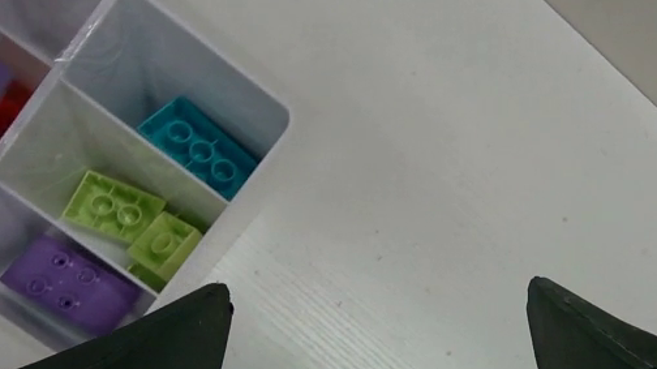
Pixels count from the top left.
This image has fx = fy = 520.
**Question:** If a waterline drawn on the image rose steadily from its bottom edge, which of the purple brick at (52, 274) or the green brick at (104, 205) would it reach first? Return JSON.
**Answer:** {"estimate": "the purple brick"}

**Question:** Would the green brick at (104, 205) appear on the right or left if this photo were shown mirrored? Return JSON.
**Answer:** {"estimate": "right"}

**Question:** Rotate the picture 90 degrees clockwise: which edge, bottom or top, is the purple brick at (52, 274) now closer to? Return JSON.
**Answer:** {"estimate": "top"}

